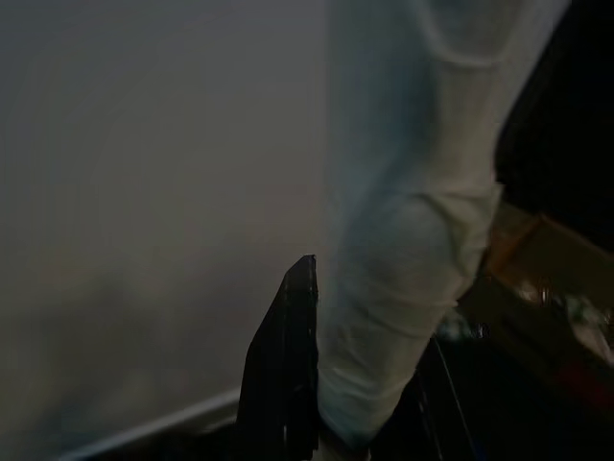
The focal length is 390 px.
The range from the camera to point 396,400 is 0.064 metres.
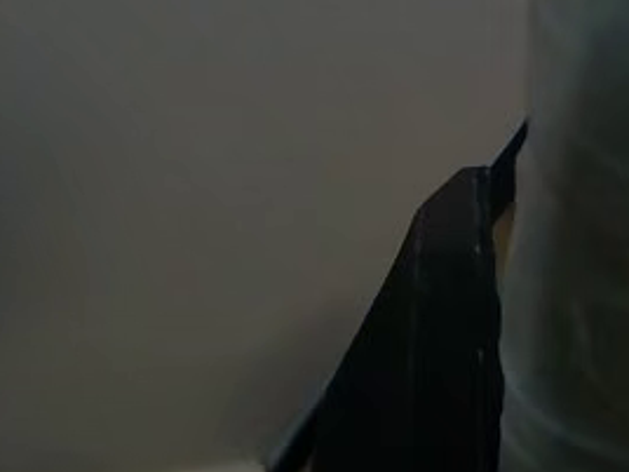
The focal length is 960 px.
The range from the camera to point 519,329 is 0.062 metres.
